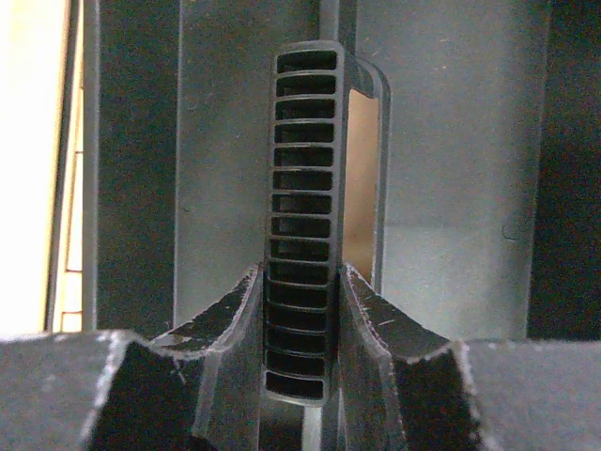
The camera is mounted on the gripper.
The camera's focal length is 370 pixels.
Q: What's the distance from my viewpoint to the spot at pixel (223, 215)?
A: About 213 millimeters
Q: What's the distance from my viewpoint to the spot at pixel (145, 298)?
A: About 200 millimeters
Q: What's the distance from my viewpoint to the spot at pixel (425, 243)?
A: About 201 millimeters
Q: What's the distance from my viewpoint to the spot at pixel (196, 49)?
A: About 213 millimeters
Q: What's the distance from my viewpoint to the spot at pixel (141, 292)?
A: About 198 millimeters
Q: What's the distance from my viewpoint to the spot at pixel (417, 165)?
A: About 202 millimeters
